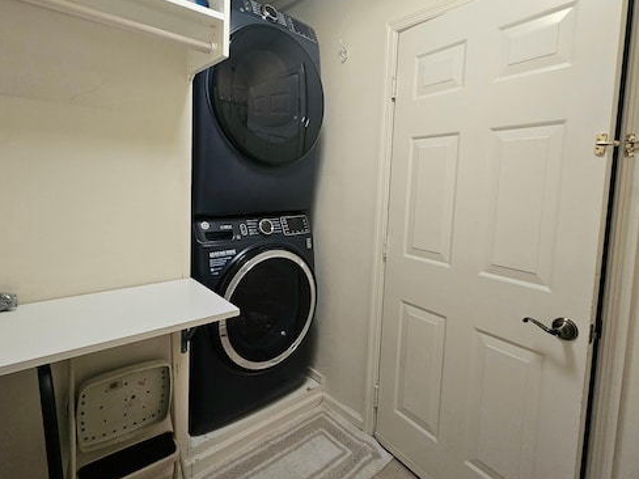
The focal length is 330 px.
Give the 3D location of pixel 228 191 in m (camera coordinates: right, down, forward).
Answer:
(-0.42, -0.23, 1.50)

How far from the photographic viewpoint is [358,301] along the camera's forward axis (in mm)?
1804

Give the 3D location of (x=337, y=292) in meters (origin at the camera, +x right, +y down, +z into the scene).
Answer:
(0.10, 0.29, 1.92)

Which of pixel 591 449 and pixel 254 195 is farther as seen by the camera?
pixel 254 195

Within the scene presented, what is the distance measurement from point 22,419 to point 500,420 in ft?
5.34

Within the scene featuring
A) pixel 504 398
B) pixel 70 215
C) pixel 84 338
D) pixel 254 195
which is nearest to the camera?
pixel 84 338

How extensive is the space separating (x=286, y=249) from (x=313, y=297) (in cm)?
34

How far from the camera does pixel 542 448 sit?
1192 millimetres

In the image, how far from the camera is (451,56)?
129cm

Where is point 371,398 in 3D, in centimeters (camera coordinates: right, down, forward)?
(26, 79, 177)

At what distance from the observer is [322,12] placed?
1803 millimetres

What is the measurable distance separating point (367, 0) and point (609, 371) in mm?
1799

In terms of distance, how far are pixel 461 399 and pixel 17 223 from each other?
1688 mm

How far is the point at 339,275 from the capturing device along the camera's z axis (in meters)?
1.89

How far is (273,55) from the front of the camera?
4.99 feet

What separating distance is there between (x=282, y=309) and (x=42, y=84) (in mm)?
1343

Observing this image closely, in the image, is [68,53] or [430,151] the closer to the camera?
[68,53]

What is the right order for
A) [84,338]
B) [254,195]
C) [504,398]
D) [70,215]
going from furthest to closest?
[254,195] > [504,398] > [70,215] > [84,338]

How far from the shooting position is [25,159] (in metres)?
0.96

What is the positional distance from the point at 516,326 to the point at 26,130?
1.72m

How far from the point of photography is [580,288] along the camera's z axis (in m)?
1.06

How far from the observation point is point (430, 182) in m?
1.42
